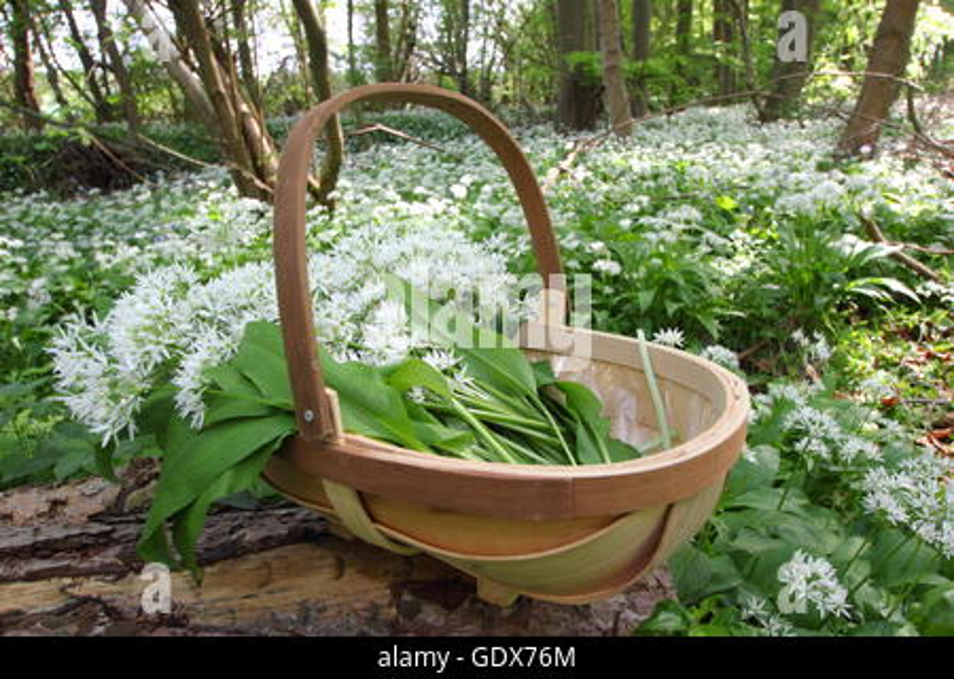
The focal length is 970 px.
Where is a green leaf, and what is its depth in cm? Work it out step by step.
Location: (206, 465)
Endpoints: (140, 537), (287, 414)
Apparent span = √((287 - 140)² + (537 - 414)²) = 192 px
Physical span ≈ 12.5 cm
Distance = focal length × physical span / apparent span = 970 × 12.5 / 192 = 63.2 cm
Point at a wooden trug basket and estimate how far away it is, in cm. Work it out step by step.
Location: (503, 499)
Endpoints: (274, 236), (668, 554)
Apparent span = √((668 - 274)² + (554 - 236)²) = 506 px
Physical span ≈ 32.3 cm
Distance = focal length × physical span / apparent span = 970 × 32.3 / 506 = 61.9 cm
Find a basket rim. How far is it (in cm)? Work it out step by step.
Location: (545, 480)
Endpoints: (287, 459), (740, 442)
Apparent span = √((740 - 287)² + (459 - 442)²) = 453 px
Physical span ≈ 27.7 cm
Distance = focal length × physical span / apparent span = 970 × 27.7 / 453 = 59.3 cm
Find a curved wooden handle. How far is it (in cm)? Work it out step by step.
Location: (295, 228)
Endpoints: (283, 329), (478, 105)
Apparent span = √((478 - 283)² + (329 - 105)²) = 297 px
Physical span ≈ 18.6 cm
Distance = focal length × physical span / apparent span = 970 × 18.6 / 297 = 60.7 cm
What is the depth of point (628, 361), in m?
0.850
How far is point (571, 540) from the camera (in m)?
0.608
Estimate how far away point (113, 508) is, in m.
0.840
